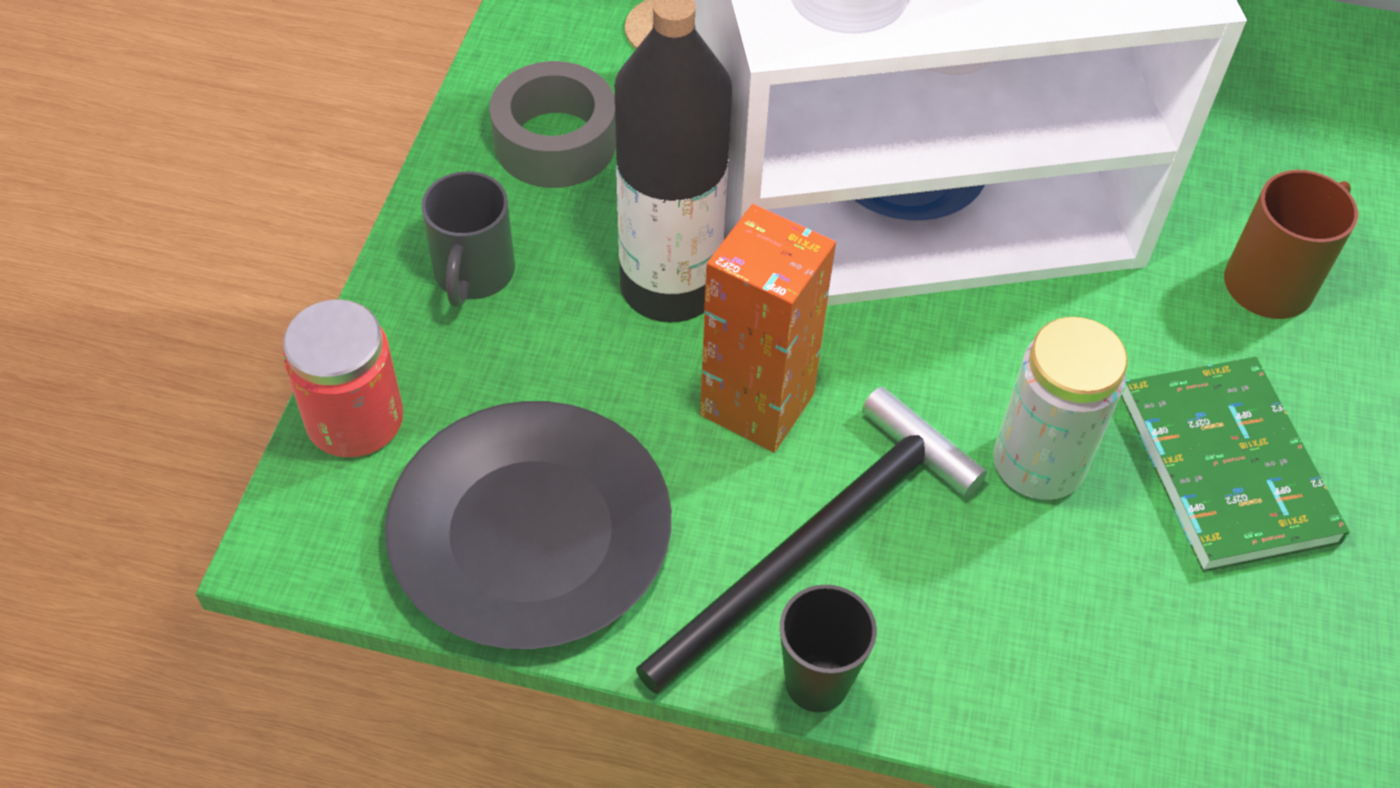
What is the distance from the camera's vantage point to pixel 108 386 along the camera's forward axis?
227.0 cm

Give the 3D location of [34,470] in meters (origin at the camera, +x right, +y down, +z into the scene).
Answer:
(-0.928, 0.107, 2.186)

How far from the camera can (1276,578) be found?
1.208 metres

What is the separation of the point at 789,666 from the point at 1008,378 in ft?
1.178

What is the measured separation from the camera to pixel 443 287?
1346mm

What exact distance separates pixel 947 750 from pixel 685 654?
0.200 metres

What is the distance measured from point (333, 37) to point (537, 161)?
144.6 cm

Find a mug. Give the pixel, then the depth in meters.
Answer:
(472, 253), 1.295 meters

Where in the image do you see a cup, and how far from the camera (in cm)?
(824, 642), 114.5 cm

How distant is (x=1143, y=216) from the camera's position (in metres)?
1.340

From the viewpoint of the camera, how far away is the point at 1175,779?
1114 mm

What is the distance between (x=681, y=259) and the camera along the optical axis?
126.7 centimetres

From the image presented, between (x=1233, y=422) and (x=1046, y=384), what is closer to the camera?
(x=1046, y=384)

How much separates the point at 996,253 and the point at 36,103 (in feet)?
6.088

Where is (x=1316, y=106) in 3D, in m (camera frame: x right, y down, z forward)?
(0.590, -0.275, 1.501)

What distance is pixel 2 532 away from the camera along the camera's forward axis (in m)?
2.130

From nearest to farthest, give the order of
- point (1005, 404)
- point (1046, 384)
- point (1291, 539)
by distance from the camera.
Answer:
point (1046, 384)
point (1291, 539)
point (1005, 404)

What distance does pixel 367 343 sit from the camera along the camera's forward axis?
117.4 cm
